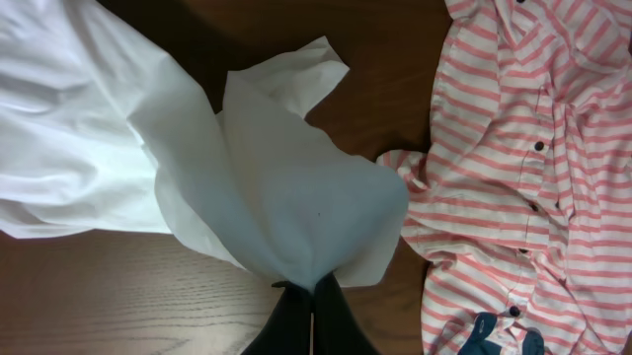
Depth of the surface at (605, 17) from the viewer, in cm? 38.8 centimetres
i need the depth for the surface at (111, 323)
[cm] 35.4 centimetres
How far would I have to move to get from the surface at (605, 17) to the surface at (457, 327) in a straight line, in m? 0.425 metres
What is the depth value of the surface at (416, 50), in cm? 39.1 centimetres
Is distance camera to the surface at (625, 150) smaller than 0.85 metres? yes
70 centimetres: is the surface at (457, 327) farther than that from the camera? no
